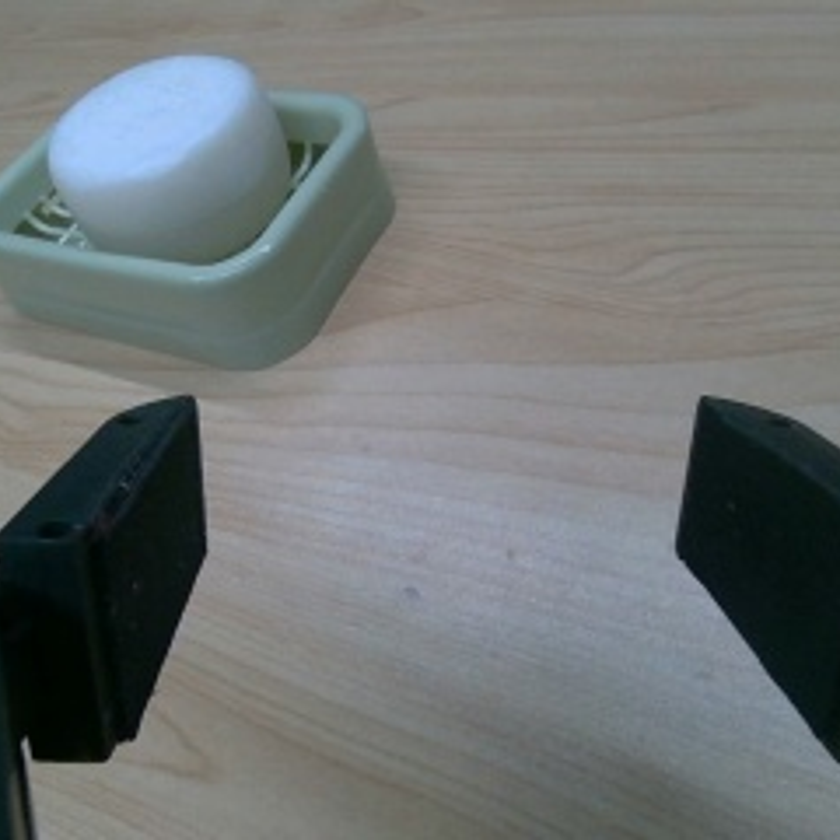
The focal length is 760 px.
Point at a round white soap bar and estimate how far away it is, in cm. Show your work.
Pixel: (166, 155)
Endpoints: (73, 215), (274, 114)
Span in pixels = sqrt((274 - 73)^2 + (215 - 114)^2) = 225 px
Physical span ≈ 6.1 cm
Depth = focal length * physical span / span in pixels = 760 * 6.1 / 225 = 20.6 cm
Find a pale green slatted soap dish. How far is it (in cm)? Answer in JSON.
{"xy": [229, 313], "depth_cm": 20.0}
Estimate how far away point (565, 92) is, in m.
0.262
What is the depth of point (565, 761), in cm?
13.9
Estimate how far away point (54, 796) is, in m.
0.156
